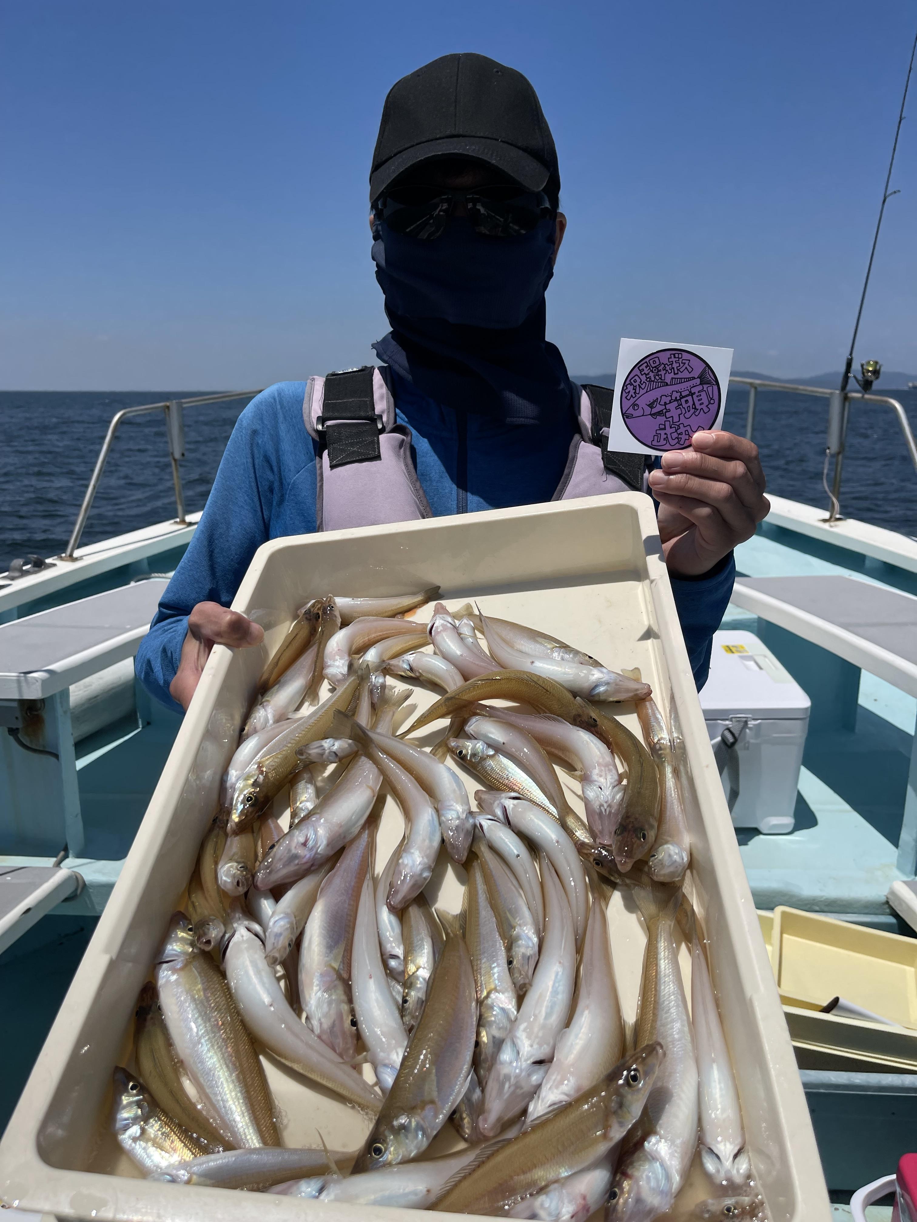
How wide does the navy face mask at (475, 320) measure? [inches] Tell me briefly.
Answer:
Looks like 7.8 inches.
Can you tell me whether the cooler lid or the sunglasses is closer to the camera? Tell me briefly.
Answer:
The nearer one is the sunglasses.
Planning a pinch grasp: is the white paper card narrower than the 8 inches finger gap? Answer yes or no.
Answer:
Yes
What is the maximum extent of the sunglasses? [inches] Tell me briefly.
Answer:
It's about 6.9 inches long.
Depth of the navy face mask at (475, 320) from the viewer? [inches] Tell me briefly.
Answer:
I'd say 36.7 inches.
